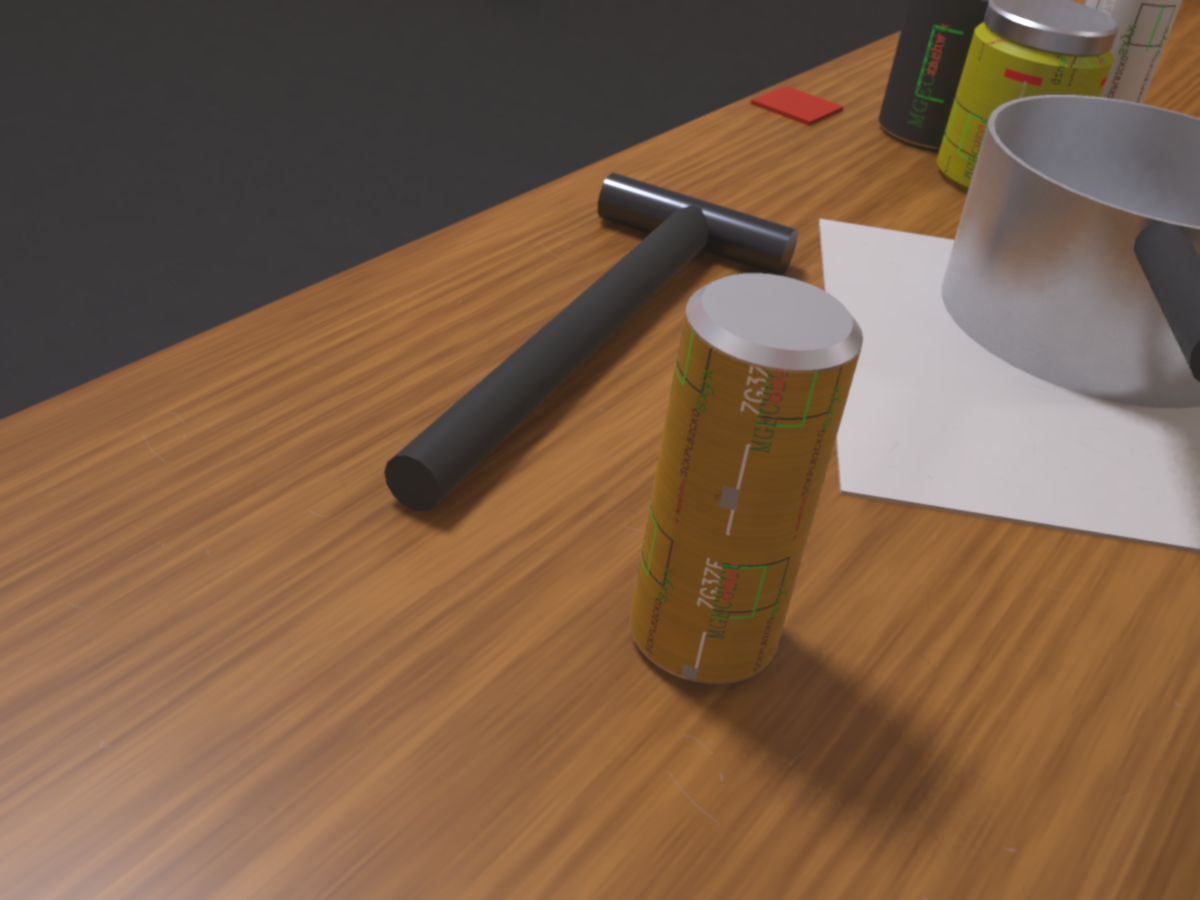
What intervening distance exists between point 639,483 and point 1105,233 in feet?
0.816

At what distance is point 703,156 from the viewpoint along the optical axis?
808 millimetres

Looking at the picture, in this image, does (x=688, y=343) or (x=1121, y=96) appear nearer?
(x=688, y=343)

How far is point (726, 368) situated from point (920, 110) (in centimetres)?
56.7

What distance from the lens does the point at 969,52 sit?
79.0 cm

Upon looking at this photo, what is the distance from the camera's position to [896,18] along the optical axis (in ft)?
13.011

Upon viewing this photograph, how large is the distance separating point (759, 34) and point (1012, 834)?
3.543 metres

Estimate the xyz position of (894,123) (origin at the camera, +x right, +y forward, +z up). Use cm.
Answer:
(20.5, 86.6, 22.7)

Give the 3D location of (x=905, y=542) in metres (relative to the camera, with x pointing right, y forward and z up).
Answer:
(0.123, 0.503, -0.037)

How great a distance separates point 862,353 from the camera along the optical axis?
62.0 centimetres

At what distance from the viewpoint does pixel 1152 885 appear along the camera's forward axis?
38.0 centimetres

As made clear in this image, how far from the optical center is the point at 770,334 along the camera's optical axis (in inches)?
13.96

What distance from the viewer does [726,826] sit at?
14.92 inches

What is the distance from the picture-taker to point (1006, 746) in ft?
1.376

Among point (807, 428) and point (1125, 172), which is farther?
point (1125, 172)

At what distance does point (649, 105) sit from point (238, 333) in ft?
8.652

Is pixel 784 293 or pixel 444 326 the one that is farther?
pixel 444 326
